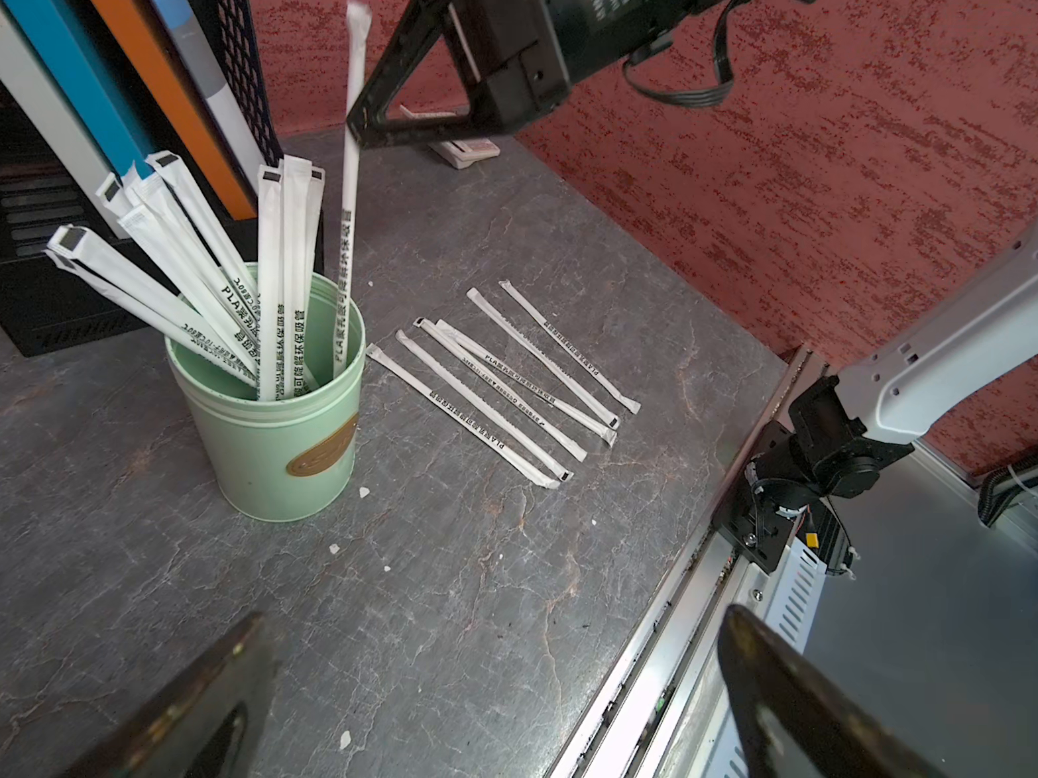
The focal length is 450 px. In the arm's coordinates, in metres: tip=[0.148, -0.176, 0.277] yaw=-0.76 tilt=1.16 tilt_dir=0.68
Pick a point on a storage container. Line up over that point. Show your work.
Storage container: at (277, 457)
Spot straight below the gripper: (380, 718)
Gap right in the image ≈ -0.090 m
Gap up in the image ≈ 0.116 m
Image right, in the arm's axes = (cos(yaw), sin(yaw)) = (cos(-0.76), sin(-0.76)) = (0.725, -0.689)
Image up, in the arm's axes = (-sin(yaw), cos(yaw)) = (0.689, 0.725)
Move = gap right × image right + gap up × image up = -0.090 × (0.725, -0.689) + 0.116 × (0.689, 0.725) = (0.015, 0.146) m
Target = tip + move = (0.148, -0.176) + (0.015, 0.146) = (0.163, -0.030) m
Distance to move = √(0.015² + 0.146²) = 0.147 m
Lined up already (within 0.02 m)? 0.147 ≥ 0.02, so no
